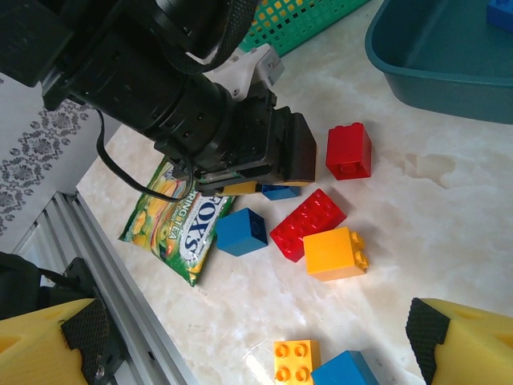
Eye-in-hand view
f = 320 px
<question>A point further along the ray from the packet at column 177, row 232 past the red lego at column 317, row 216 lies on which side of the red lego at column 317, row 216, right or left?</question>
<answer>Right.</answer>
<question>If the gripper closed right now aiming at the packet at column 177, row 232, on which side of the gripper, from the camera's view, would the packet at column 177, row 232 be left behind, left or right?</question>
<answer>Left.</answer>
